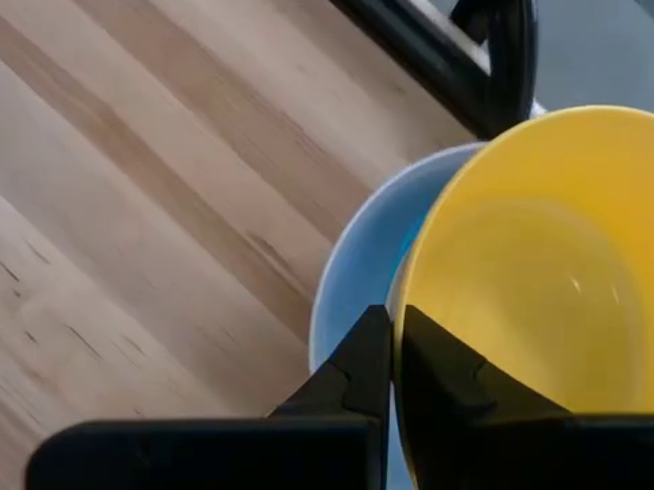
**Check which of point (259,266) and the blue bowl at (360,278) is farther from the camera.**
point (259,266)

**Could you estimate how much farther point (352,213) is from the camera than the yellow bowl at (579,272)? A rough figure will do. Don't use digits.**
eight centimetres

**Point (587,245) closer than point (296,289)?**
yep

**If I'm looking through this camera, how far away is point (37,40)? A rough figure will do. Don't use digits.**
twenty-two centimetres

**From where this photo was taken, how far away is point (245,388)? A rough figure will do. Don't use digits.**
twenty-one centimetres

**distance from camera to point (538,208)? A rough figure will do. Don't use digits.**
fourteen centimetres

